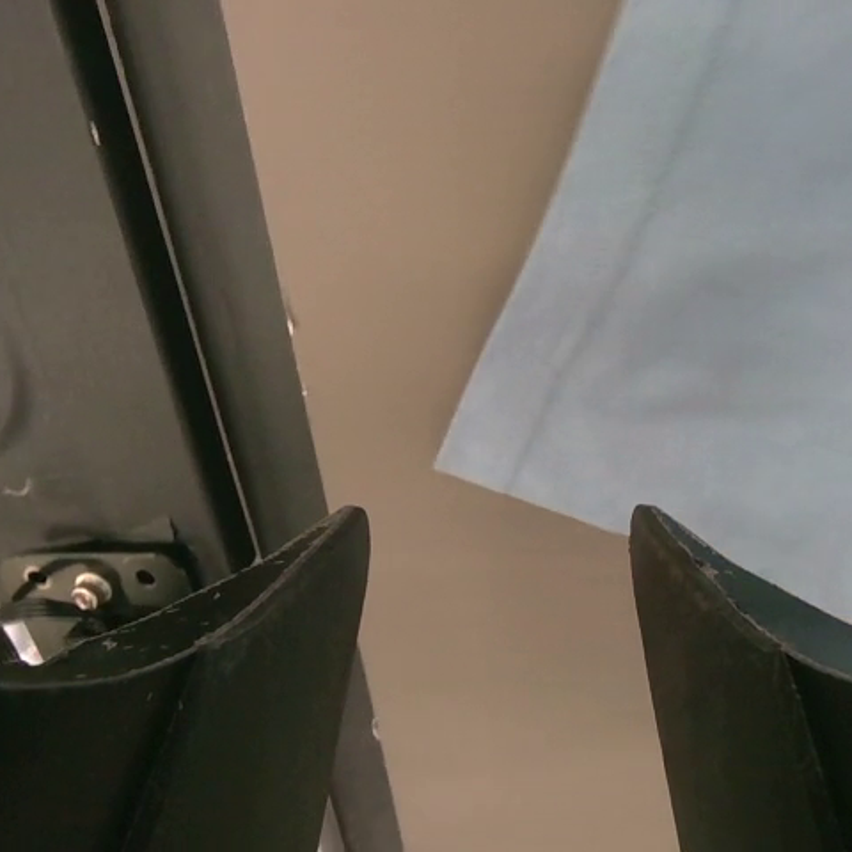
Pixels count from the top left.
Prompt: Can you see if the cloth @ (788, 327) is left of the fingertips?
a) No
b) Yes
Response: a

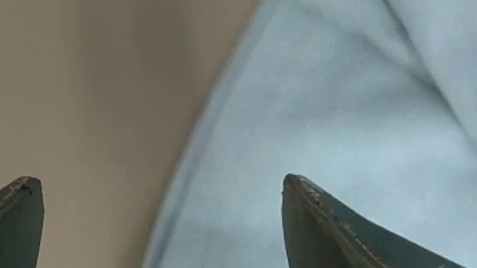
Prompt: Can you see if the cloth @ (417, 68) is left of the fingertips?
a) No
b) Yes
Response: a

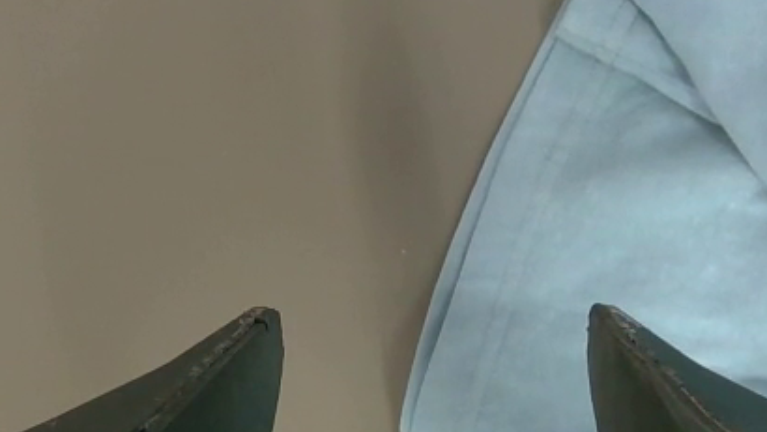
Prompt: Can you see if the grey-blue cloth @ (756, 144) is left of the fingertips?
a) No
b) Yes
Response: a

